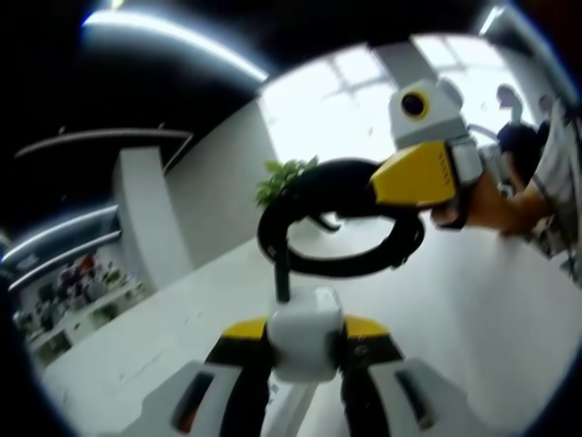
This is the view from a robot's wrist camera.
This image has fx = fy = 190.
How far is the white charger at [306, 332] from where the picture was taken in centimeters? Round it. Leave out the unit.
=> 8
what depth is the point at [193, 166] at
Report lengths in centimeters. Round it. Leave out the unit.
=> 275
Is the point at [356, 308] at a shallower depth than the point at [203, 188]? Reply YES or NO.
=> YES
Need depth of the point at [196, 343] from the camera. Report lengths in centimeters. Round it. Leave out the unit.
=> 23
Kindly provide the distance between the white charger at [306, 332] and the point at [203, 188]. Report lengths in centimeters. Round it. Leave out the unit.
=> 319
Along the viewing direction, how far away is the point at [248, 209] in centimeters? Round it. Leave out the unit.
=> 258
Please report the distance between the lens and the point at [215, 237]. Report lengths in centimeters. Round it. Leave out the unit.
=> 291
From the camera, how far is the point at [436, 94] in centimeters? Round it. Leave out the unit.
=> 10
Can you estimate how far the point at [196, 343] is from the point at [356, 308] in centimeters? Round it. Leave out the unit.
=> 24
